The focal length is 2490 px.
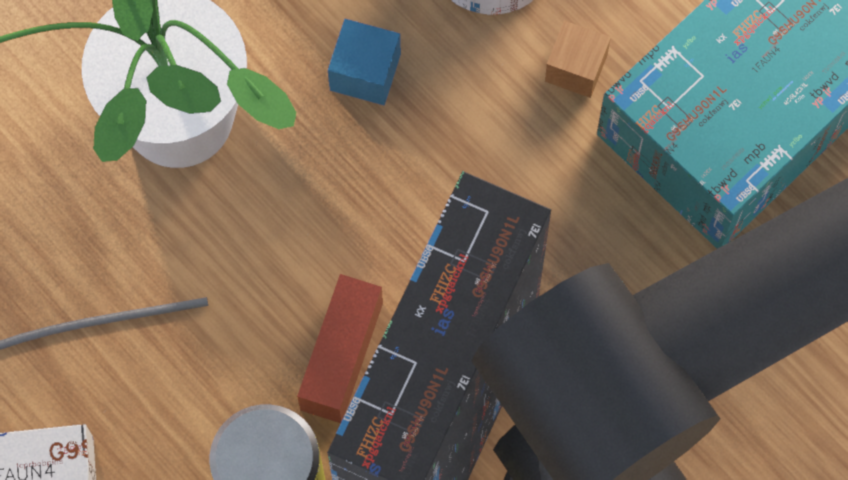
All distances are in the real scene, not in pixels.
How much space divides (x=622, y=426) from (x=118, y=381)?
545 mm

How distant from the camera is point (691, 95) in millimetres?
1600

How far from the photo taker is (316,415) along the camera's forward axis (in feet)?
5.311

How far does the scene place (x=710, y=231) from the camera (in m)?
1.635

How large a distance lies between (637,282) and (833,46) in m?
0.200

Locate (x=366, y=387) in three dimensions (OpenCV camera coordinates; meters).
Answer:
(-0.031, 0.079, 1.333)

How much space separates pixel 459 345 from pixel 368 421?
0.064 metres

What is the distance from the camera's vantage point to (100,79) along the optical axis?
1588 mm

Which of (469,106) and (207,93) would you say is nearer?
(207,93)

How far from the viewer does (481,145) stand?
65.91 inches

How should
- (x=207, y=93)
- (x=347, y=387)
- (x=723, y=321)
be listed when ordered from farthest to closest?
(x=347, y=387), (x=207, y=93), (x=723, y=321)

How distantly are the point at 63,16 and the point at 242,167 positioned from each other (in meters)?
0.166

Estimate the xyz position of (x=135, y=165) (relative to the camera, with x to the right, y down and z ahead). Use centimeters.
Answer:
(-19.3, -5.0, 167.1)

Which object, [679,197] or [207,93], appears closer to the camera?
[207,93]

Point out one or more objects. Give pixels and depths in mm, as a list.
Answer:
- block (577,59): 1656 mm

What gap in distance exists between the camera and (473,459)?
157.6 centimetres

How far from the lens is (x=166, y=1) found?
1604 mm

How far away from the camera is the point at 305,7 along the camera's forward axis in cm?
170.4
